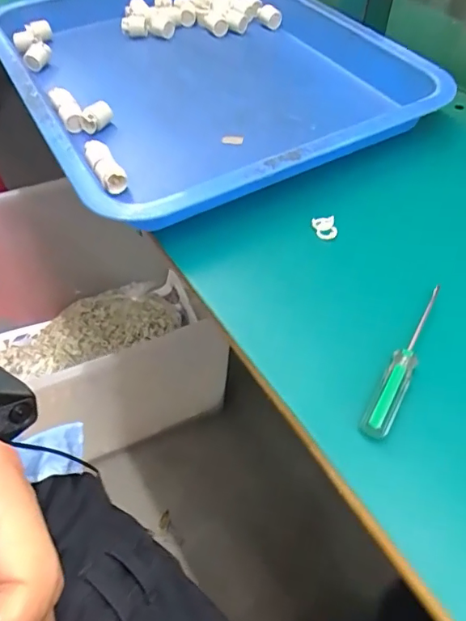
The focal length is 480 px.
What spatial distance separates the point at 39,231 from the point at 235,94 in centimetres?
73.5

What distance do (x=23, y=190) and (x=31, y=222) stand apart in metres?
0.080

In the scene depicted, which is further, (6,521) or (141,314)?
(141,314)

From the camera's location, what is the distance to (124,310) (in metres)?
1.142

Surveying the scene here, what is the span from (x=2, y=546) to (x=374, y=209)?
44.2 centimetres

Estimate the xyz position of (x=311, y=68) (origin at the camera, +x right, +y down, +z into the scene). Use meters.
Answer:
(0.089, -0.277, 0.550)

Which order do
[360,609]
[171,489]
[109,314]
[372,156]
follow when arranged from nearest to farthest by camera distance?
1. [372,156]
2. [360,609]
3. [171,489]
4. [109,314]

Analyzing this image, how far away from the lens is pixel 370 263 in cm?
55.6

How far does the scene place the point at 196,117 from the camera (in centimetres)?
50.2

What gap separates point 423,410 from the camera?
589mm

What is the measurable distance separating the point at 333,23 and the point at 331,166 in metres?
0.219

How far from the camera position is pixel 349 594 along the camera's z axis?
81.4cm

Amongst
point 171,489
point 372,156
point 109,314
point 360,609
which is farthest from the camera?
point 109,314

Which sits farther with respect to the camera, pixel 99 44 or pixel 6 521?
pixel 99 44

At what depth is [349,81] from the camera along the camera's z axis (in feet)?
1.674

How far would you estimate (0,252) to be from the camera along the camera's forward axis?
1097mm

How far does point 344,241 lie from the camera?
0.531m

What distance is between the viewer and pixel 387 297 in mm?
586

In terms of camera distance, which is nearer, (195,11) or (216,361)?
(195,11)

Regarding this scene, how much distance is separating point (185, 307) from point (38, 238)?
38.5cm

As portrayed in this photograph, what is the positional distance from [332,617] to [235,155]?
0.758m

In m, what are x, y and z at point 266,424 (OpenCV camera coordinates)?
(0.071, 0.240, 1.017)

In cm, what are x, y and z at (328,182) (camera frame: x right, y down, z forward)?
(8.9, -11.8, 44.5)
